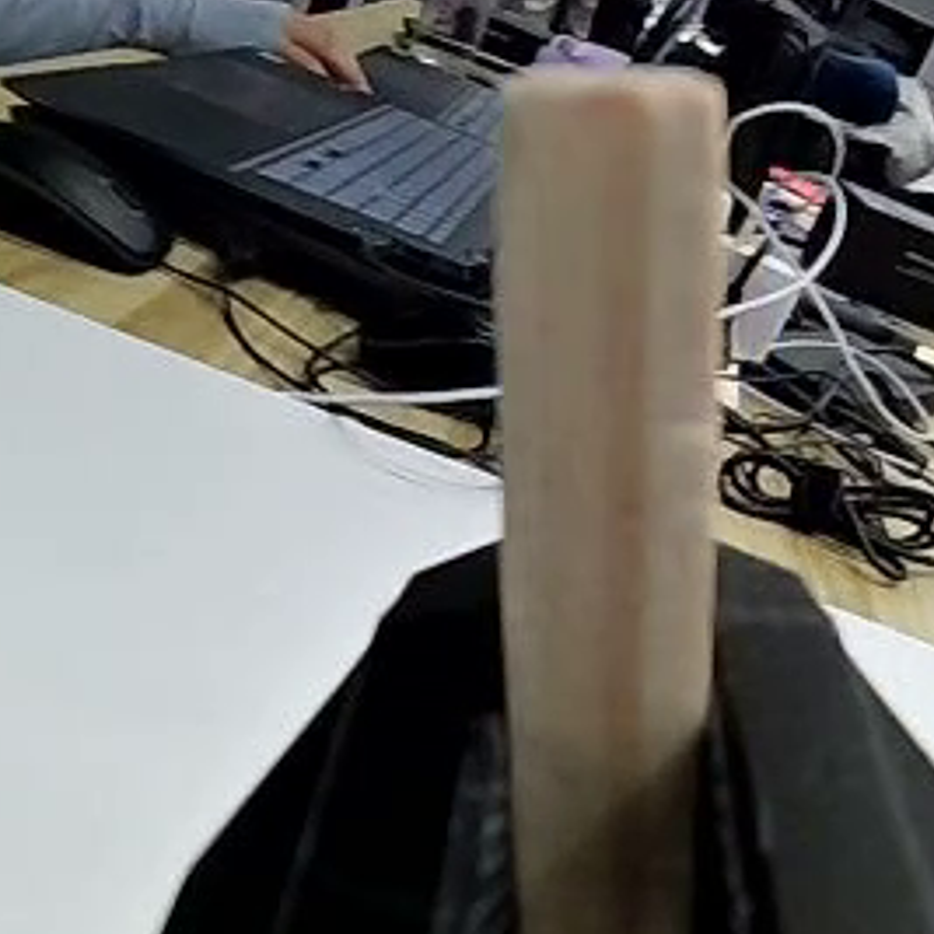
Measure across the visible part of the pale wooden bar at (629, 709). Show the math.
True size ≈ 1.2 cm
Edge pixels: (509, 707), (704, 711)
Size in pixels = √((704 − 509)² + (711 − 707)²) = 195 px
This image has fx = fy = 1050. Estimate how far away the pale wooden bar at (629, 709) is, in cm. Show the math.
Distance from the camera = focal length × true size ÷ size in pixels = 1050 × 1.2 ÷ 195 = 6.5 cm
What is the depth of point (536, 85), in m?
0.059
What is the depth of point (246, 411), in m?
0.418
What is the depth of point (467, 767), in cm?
6.6
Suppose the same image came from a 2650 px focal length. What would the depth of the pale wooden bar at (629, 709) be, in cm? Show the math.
Distance from the camera = focal length × true size ÷ size in pixels = 2650 × 1.2 ÷ 195 = 16.3 cm
